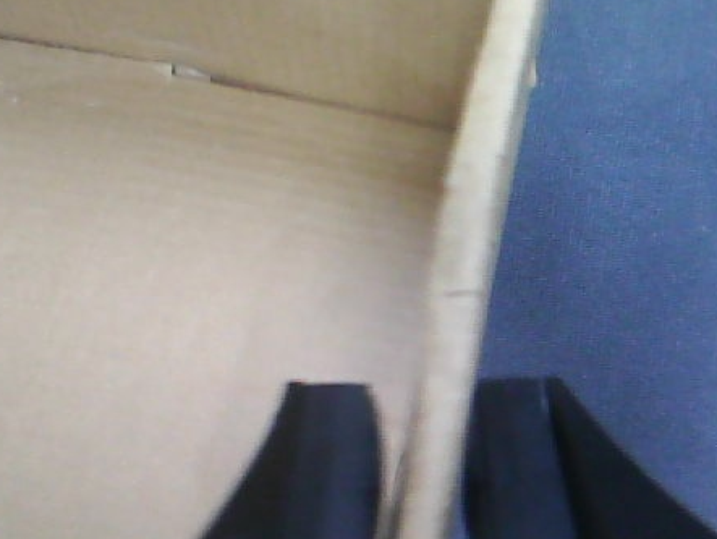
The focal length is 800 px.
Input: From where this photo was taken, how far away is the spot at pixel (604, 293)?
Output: Close to 38.5 cm.
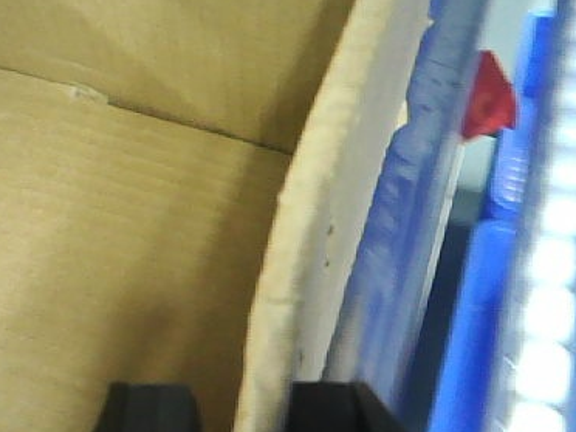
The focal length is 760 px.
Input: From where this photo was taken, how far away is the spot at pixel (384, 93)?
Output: Close to 15.7 cm.
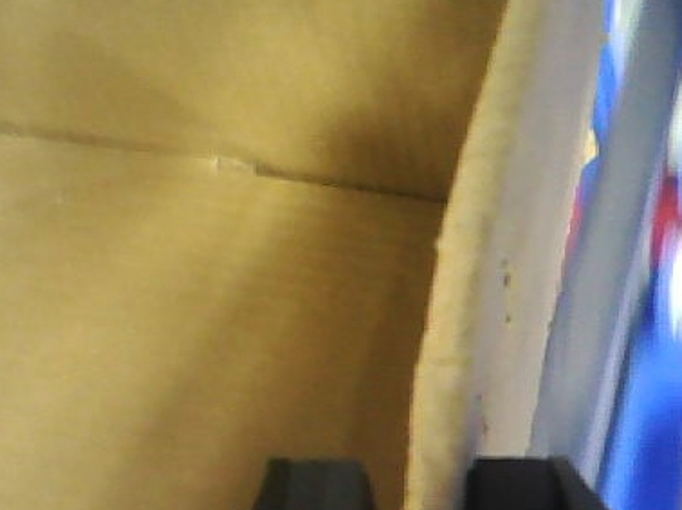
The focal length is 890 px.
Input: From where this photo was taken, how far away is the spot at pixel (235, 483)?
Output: Close to 29.6 cm.
